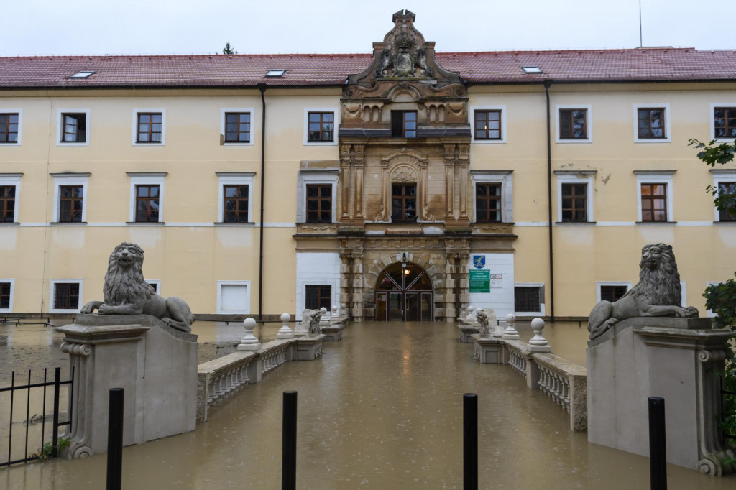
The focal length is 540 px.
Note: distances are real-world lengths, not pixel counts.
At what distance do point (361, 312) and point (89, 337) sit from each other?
20.4 m

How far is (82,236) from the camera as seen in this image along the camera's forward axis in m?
26.6

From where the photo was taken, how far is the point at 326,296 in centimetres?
2606

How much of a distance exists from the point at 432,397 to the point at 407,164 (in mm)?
18945

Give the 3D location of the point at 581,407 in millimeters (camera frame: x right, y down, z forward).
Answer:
(2583, 1973, 6523)

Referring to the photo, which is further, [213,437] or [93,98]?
[93,98]

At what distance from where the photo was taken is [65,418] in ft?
23.0

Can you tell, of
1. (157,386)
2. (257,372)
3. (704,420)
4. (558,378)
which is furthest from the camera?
(257,372)

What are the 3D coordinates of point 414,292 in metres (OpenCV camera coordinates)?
(2.25, 2.32, 26.16)

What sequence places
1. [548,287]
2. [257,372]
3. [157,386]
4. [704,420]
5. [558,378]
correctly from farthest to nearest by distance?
[548,287] → [257,372] → [558,378] → [157,386] → [704,420]

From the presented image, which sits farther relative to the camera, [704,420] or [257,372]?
[257,372]

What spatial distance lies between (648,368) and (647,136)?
2404 cm

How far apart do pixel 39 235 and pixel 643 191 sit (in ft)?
97.0

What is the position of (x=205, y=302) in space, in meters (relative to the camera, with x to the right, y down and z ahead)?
(-7.91, 2.78, 26.17)

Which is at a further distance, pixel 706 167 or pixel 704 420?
pixel 706 167

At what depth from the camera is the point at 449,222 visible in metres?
25.6

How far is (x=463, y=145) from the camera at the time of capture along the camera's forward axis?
25922 mm

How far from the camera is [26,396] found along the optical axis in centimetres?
848

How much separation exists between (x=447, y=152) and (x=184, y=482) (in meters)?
22.8

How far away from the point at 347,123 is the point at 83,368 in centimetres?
2220

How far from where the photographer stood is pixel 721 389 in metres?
5.02

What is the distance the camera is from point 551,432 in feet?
21.1

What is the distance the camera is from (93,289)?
2633 centimetres
